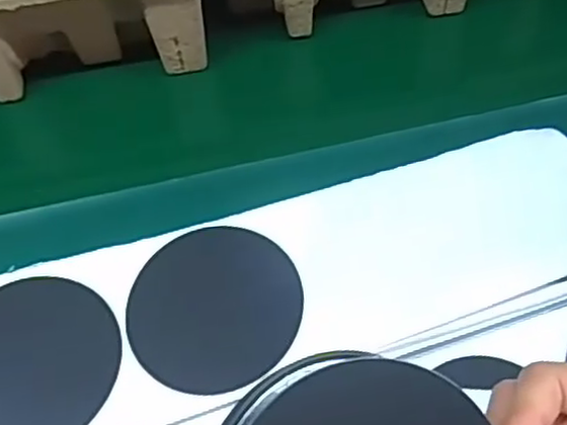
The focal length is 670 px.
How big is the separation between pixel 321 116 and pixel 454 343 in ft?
0.967

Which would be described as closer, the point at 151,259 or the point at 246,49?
the point at 151,259

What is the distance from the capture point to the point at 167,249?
408 mm

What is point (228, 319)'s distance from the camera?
15.25 inches

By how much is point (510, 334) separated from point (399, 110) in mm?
289

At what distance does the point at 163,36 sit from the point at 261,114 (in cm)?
14.2

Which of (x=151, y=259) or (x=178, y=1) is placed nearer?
(x=151, y=259)

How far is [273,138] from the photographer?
0.631 meters

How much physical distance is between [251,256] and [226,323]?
1.61 inches

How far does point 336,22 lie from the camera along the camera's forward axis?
22.95 inches

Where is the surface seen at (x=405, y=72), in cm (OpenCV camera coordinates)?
(11.3, -13.0, 60.1)

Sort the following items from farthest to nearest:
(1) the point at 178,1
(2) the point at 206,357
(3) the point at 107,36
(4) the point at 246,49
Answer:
(4) the point at 246,49 > (3) the point at 107,36 > (1) the point at 178,1 > (2) the point at 206,357

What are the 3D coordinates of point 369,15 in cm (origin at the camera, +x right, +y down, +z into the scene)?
(7.6, -17.6, 57.9)

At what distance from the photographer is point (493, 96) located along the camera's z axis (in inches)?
25.19

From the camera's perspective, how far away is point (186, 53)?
1.704ft

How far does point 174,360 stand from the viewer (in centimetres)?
37.8

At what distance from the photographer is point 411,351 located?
1.286 ft

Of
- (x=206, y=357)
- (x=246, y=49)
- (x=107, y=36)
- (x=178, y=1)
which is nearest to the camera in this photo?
(x=206, y=357)

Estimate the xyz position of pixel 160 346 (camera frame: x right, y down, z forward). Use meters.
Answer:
(-0.064, 0.071, 0.382)

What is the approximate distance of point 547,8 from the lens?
1.991ft

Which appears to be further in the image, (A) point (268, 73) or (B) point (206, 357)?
(A) point (268, 73)

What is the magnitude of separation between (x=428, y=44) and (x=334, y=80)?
93 millimetres

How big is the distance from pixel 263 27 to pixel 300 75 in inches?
2.17
